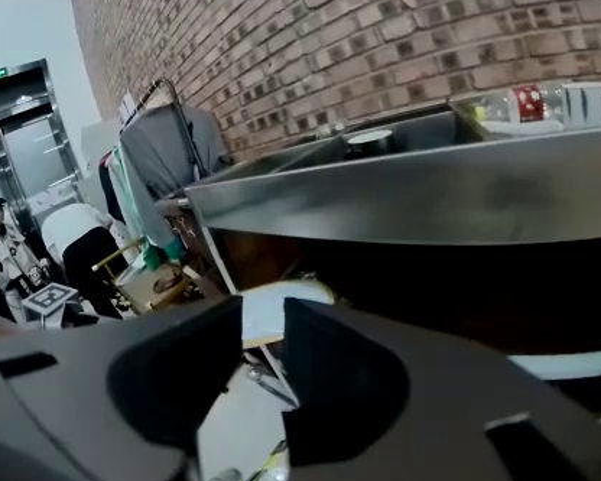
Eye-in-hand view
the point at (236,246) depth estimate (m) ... 0.44
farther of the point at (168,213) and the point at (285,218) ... point at (168,213)
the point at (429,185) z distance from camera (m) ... 0.15
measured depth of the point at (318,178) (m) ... 0.20
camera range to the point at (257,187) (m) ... 0.24
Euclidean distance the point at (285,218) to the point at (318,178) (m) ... 0.07
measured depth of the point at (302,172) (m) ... 0.20
